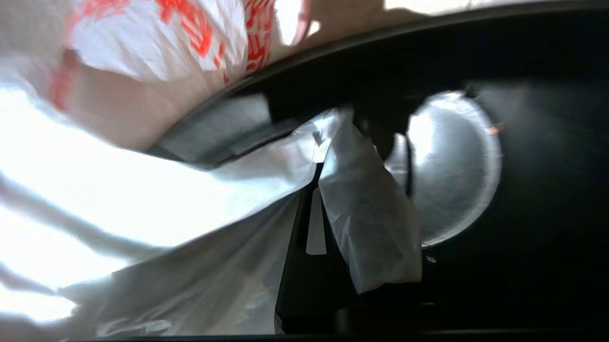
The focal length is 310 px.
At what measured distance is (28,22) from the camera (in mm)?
371

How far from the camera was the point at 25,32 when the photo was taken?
0.369m
